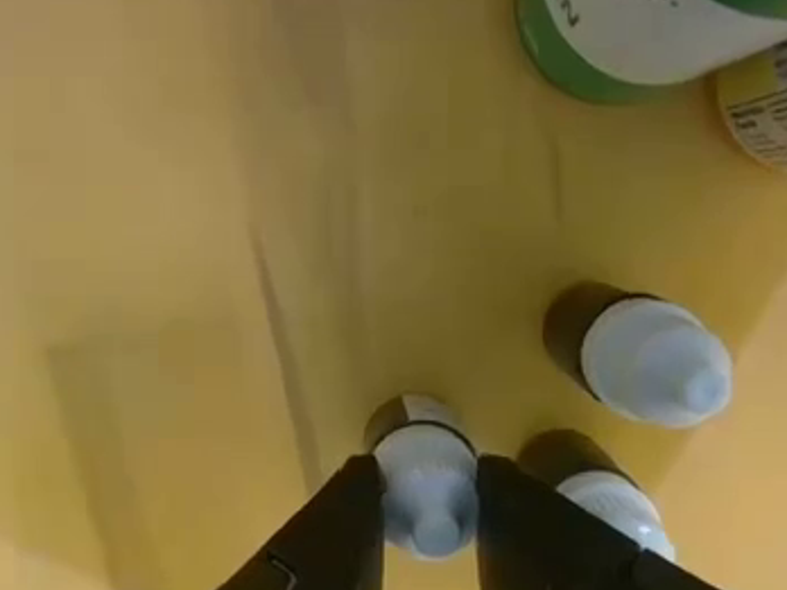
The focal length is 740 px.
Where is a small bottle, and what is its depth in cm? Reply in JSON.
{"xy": [559, 457], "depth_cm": 13.0}
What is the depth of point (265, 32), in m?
0.128
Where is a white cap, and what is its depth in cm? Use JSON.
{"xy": [654, 360], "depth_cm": 9.6}
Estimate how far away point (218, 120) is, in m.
0.131
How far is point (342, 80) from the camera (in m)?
0.129
